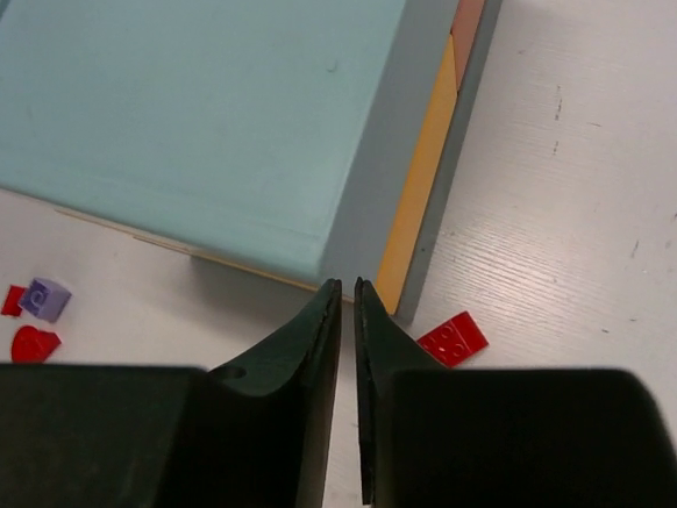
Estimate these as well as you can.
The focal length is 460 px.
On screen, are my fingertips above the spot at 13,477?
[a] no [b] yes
[b] yes
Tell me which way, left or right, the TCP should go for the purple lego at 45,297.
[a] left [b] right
[a] left
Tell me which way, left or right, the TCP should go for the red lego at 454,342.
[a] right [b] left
[a] right
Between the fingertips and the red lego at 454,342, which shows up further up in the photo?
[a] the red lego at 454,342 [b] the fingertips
[b] the fingertips
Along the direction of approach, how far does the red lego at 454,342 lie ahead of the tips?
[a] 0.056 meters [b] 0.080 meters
[b] 0.080 meters
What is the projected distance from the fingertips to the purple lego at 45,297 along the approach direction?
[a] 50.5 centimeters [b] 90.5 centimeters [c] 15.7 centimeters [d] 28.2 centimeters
[c] 15.7 centimeters
